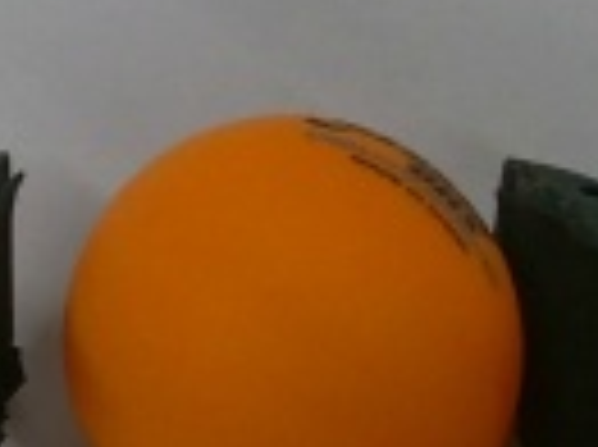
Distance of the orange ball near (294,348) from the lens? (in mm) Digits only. 79
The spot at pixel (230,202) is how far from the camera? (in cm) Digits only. 8
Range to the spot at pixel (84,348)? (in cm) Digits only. 9
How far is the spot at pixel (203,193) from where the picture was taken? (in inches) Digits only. 3
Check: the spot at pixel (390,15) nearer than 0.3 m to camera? Yes.
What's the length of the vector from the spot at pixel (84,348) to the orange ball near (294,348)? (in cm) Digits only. 2
